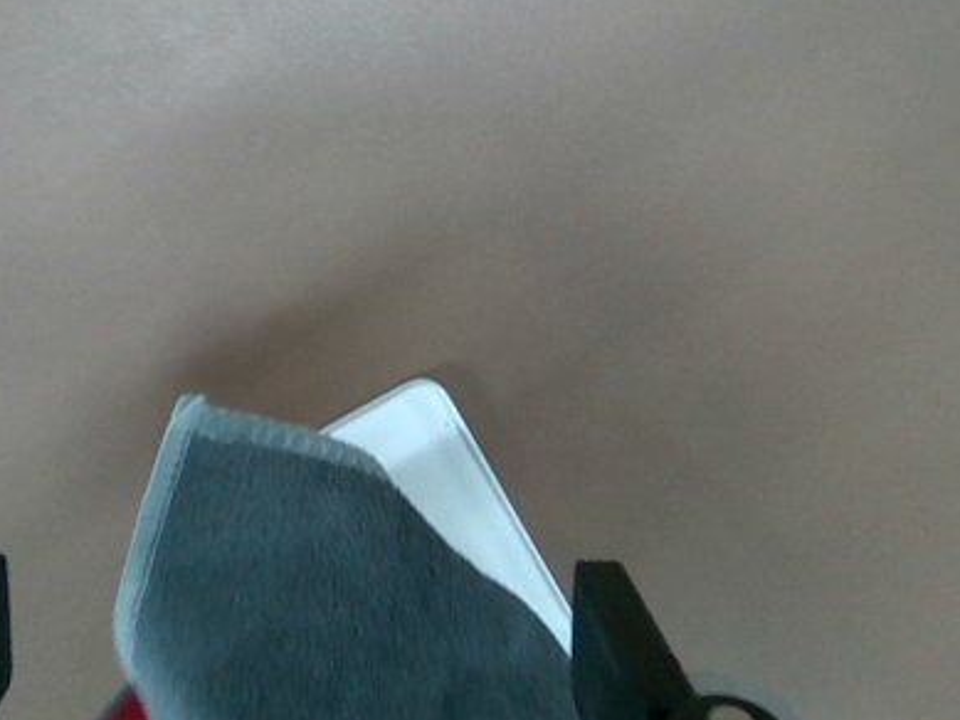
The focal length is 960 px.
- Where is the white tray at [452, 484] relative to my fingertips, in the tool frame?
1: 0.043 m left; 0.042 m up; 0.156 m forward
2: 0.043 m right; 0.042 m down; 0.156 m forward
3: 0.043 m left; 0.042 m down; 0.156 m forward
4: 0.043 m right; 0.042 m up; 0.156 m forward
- 2
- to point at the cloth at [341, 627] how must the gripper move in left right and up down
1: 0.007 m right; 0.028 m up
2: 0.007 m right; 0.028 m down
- 2
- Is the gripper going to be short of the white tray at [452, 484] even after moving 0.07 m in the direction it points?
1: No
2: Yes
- 2
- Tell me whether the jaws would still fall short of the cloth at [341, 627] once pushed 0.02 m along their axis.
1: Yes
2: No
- 1
